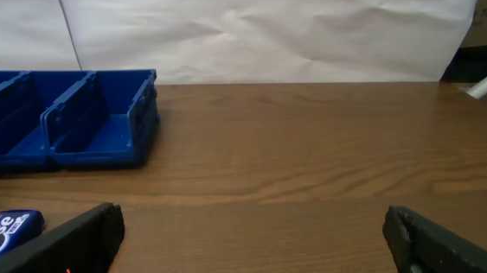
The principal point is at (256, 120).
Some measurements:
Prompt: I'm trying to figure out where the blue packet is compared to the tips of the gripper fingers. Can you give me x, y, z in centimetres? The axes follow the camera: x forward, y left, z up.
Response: 16.2, 22.2, -6.8

